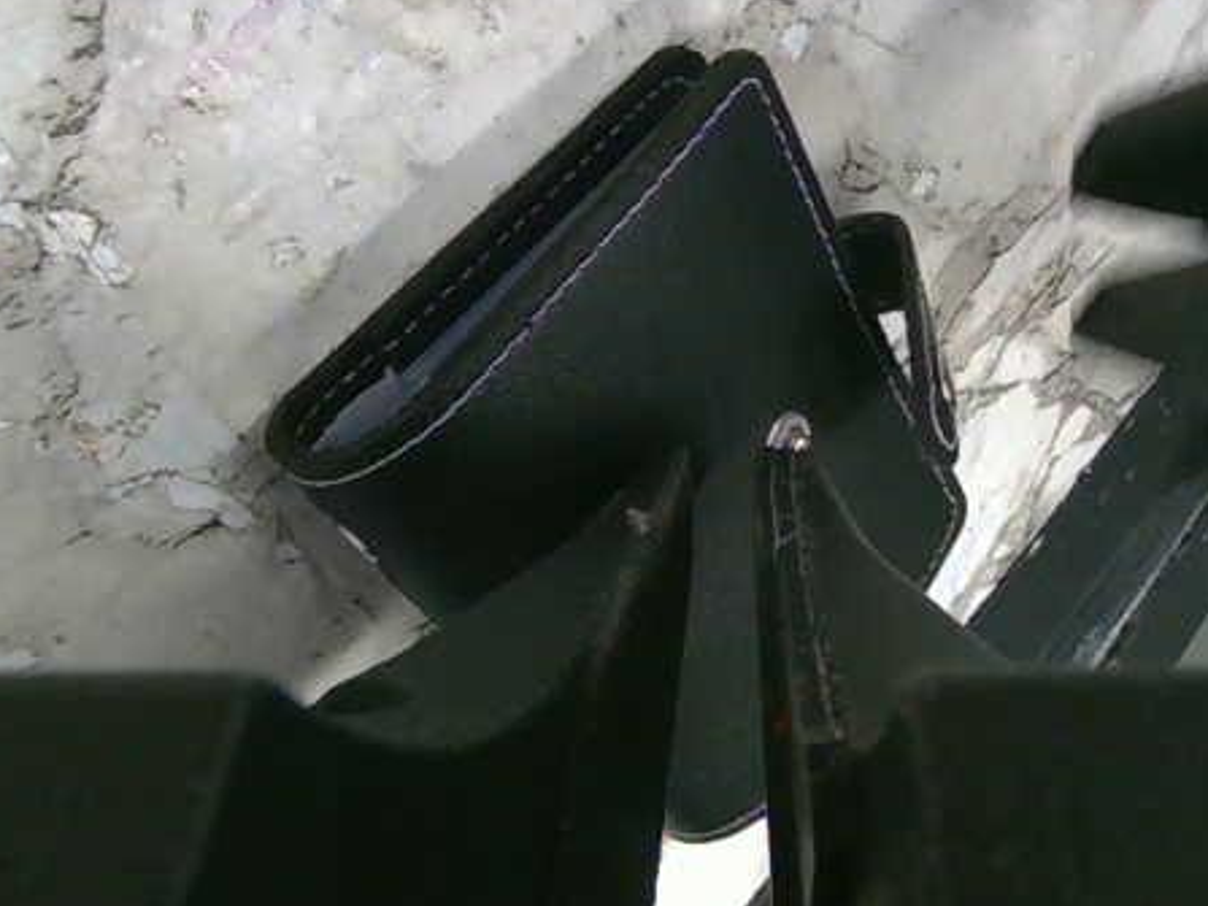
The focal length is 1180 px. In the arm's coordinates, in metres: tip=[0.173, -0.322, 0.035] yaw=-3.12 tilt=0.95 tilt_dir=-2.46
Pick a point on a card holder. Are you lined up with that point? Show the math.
Card holder: pixel (655, 304)
Where the gripper would land if lowered vertically: (596, 415)
Error right in the picture ~ -0.005 m, after correcting for the viewing angle (in raw pixels, the point is right of the landing spot)
Error up in the picture ~ 0.022 m
Picture right, in the arm's axes = (cos(yaw), sin(yaw)) = (cos(-3.12), sin(-3.12)) = (-1.000, -0.022)
Picture up, in the arm's axes = (-sin(yaw), cos(yaw)) = (0.022, -1.000)
Move = error right * picture right + error up * picture up = -0.005 * (-1.000, -0.022) + 0.022 * (0.022, -1.000) = (0.005, -0.022) m
Target = tip + move = (0.173, -0.322) + (0.005, -0.022) = (0.178, -0.344) m
Length of the move = sqrt(0.005**2 + (-0.022)**2) = 0.023 m
Lined up (within 0.02 m)? 0.023 >= 0.02, so no
